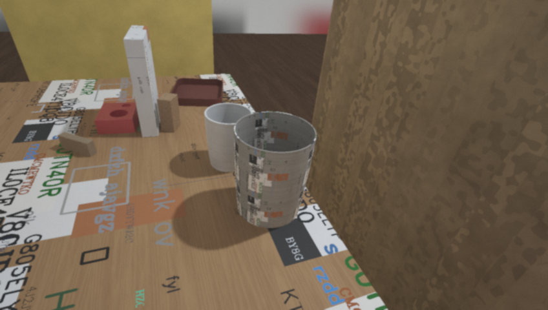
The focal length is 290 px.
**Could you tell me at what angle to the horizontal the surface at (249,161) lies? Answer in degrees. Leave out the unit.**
89

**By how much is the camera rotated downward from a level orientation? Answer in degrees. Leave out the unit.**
34

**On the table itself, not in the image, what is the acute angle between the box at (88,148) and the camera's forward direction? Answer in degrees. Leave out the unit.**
75

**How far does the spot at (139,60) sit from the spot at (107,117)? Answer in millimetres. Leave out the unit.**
120

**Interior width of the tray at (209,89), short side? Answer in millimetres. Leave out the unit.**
96

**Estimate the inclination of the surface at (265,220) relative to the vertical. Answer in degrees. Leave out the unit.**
4

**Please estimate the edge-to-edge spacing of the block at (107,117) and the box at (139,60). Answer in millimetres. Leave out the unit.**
12

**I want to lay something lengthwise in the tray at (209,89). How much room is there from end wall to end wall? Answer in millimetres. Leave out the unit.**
108

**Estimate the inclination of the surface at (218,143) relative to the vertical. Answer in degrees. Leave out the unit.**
3

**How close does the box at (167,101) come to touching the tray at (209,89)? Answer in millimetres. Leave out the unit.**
72

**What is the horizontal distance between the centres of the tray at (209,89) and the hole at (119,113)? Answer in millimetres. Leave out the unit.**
180

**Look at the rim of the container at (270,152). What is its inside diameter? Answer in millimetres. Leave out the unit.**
84

